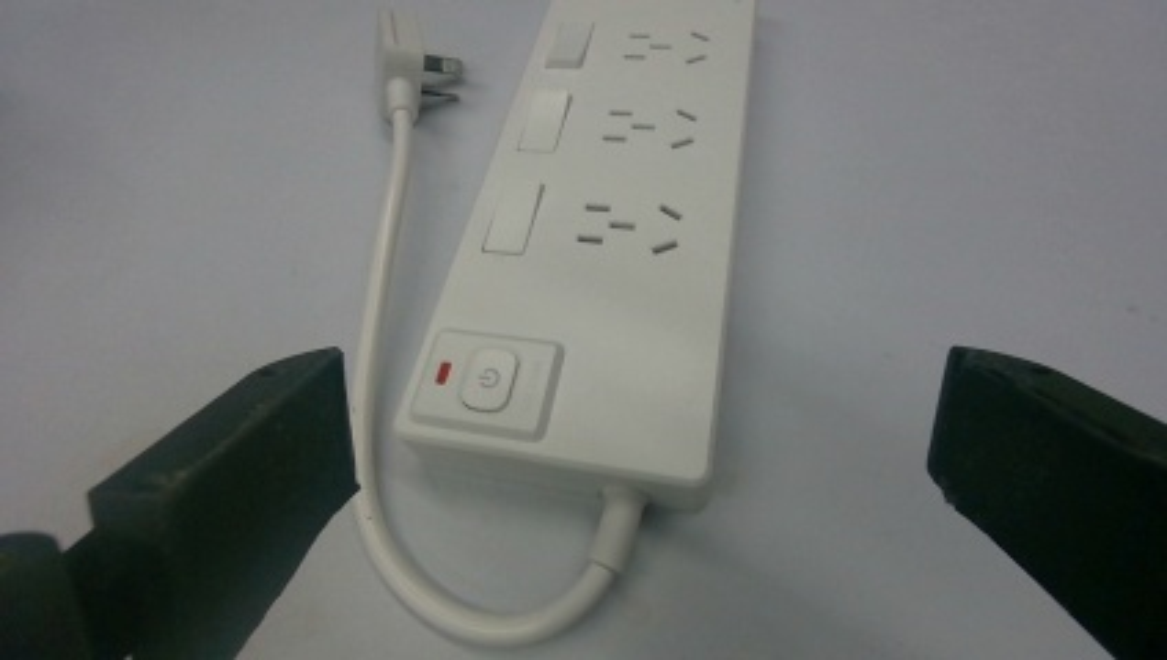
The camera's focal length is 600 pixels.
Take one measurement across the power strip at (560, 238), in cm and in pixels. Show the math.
Actual span ≈ 8.4 cm
Edge pixels: (465, 228), (730, 256)
Span in the image = √((730 − 465)² + (256 − 228)²) = 266 px
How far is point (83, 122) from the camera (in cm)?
29.1
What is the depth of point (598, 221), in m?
0.189
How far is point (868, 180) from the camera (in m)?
0.216
